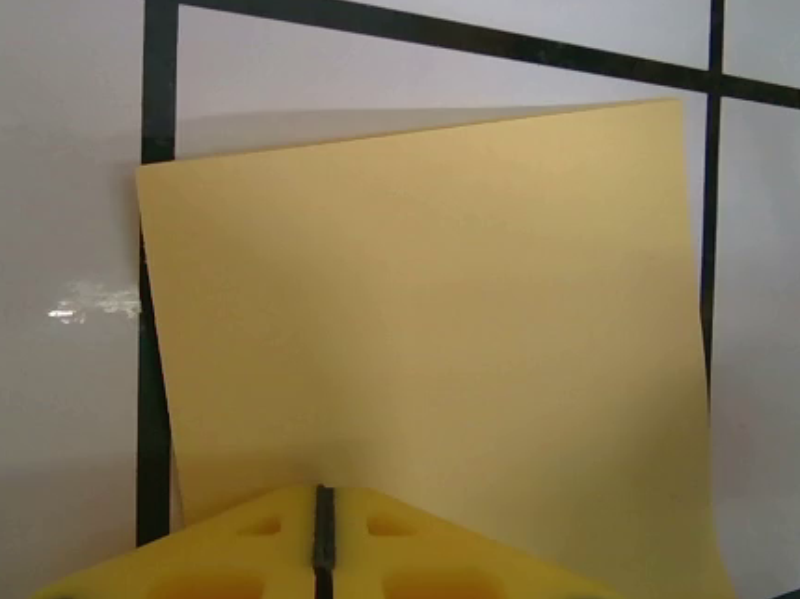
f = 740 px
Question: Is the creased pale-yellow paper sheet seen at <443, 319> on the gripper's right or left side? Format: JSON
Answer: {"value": "right"}

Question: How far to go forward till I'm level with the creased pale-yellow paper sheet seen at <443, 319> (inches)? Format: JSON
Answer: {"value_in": 0.8}

